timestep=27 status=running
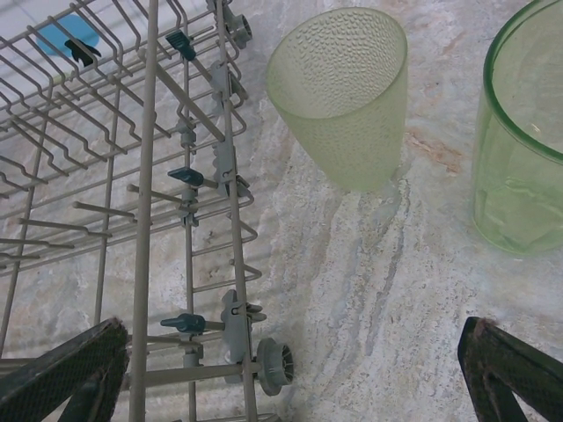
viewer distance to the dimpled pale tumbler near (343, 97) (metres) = 0.255
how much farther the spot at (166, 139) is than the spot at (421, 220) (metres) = 0.122
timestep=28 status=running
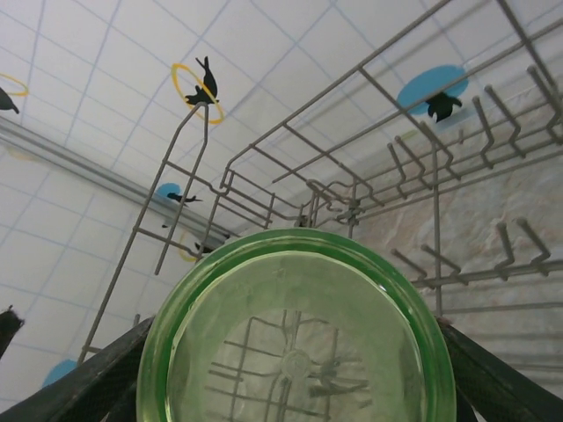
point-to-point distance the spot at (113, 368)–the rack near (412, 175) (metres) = 0.413
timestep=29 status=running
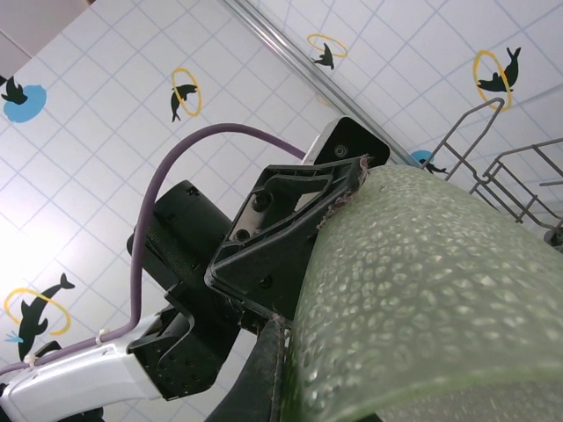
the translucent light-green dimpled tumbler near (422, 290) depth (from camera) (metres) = 0.058
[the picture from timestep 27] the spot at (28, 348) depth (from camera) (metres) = 0.335
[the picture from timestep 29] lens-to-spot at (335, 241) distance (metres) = 0.093
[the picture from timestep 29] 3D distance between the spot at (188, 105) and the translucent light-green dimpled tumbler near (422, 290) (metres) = 0.801
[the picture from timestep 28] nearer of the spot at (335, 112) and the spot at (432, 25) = spot at (432, 25)
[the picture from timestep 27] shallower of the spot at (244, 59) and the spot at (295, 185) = spot at (295, 185)
